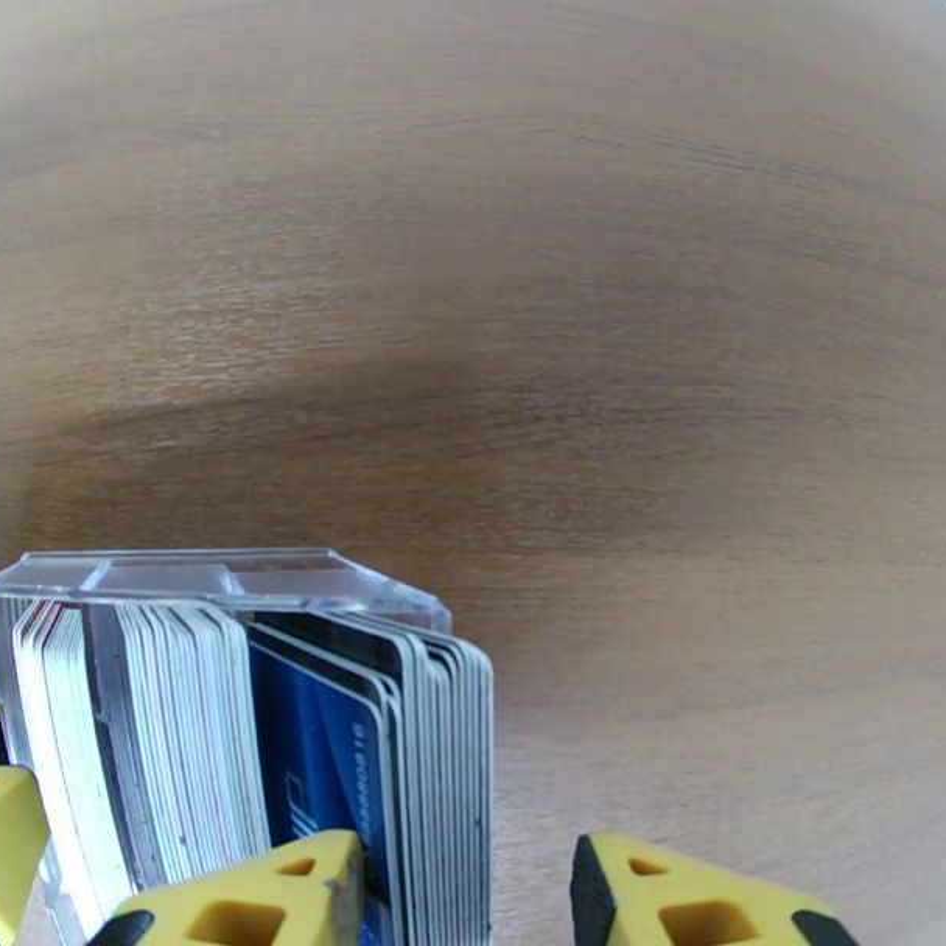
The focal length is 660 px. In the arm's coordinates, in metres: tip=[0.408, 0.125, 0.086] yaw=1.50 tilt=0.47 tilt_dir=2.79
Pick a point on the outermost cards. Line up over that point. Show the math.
Outermost cards: pixel (444, 747)
Going straight down, the gripper lands at: (507, 828)
Offset right in the image ≈ -0.009 m
Offset up in the image ≈ 0.015 m
Image right, in the arm's axes = (cos(yaw), sin(yaw)) = (cos(1.50), sin(1.50)) = (0.071, 0.997)
Image up, in the arm's axes = (-sin(yaw), cos(yaw)) = (-0.997, 0.071)
Move = offset right · image right + offset up · image up = -0.009 · (0.071, 0.997) + 0.015 · (-0.997, 0.071) = (-0.016, -0.008) m
Goal = tip + move = (0.408, 0.125) + (-0.016, -0.008) = (0.392, 0.117) m
Distance to move = √((-0.016)² + (-0.008)²) = 0.018 m
Lined up already (within 0.02 m)? 0.018 < 0.02, so yes
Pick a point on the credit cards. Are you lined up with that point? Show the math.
Credit cards: pixel (181, 730)
Going straight down, the gripper lands at: (507, 828)
Offset right in the image ≈ -0.054 m
Offset up in the image ≈ 0.012 m
Image right, in the arm's axes = (cos(yaw), sin(yaw)) = (cos(1.50), sin(1.50)) = (0.071, 0.997)
Image up, in the arm's axes = (-sin(yaw), cos(yaw)) = (-0.997, 0.071)
Move = offset right · image right + offset up · image up = -0.054 · (0.071, 0.997) + 0.012 · (-0.997, 0.071) = (-0.016, -0.053) m
Goal = tip + move = (0.408, 0.125) + (-0.016, -0.053) = (0.392, 0.072) m
Distance to move = √((-0.016)² + (-0.053)²) = 0.055 m
Lined up (within 0.02 m)? 0.055 ≥ 0.02, so no
